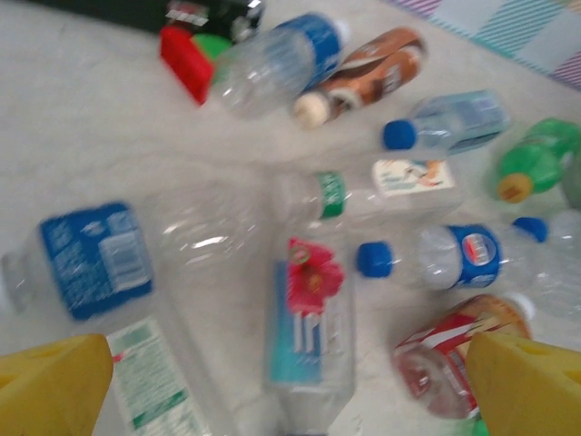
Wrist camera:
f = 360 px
Input: Is pixel (482,93) nearer the camera than the red-flower label at pixel (309,318) is? Write 1 for yes and 0 for no.
Output: 0
Input: Need depth of pixel (86,130) from the camera. Answer in centimeters. Roughly is fine.
Output: 28 cm
Input: I need to know: is pixel (518,221) over 20 cm from the camera? Write 1 for yes and 0 for no.
Output: 1
Input: Which one's further back, pixel (153,393) or pixel (428,283)?
Output: pixel (428,283)
Input: Please tell me the depth of pixel (292,322) as seen from the camera. Answer in centimeters. Roughly is fine.
Output: 22 cm
